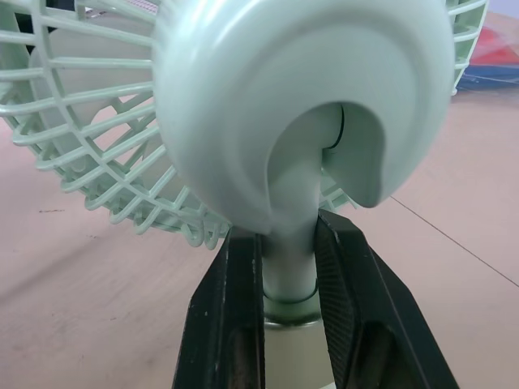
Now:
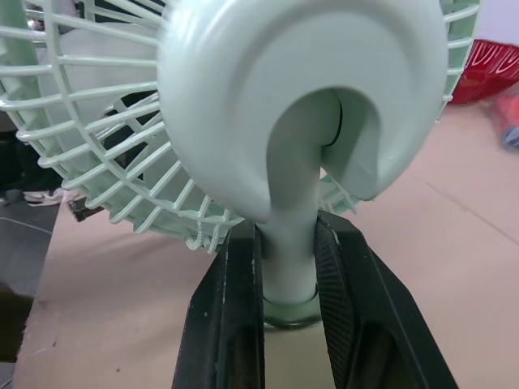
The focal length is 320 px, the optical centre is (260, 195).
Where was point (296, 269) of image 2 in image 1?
moved
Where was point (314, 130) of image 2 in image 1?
moved
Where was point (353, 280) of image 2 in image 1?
on the gripper
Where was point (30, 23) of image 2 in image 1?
moved
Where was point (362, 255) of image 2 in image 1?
on the gripper
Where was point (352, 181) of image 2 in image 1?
moved
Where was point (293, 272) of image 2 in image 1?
moved
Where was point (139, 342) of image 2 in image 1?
out of view
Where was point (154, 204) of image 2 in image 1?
moved
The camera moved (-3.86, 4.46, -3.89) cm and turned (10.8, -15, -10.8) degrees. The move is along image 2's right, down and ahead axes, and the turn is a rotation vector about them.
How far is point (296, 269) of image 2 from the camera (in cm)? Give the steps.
Match in image 1: it moved, so can't triangulate
Depth ≈ 9.3 cm
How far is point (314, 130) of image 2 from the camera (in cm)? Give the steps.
Match in image 1: it moved, so can't triangulate
Depth ≈ 6.4 cm
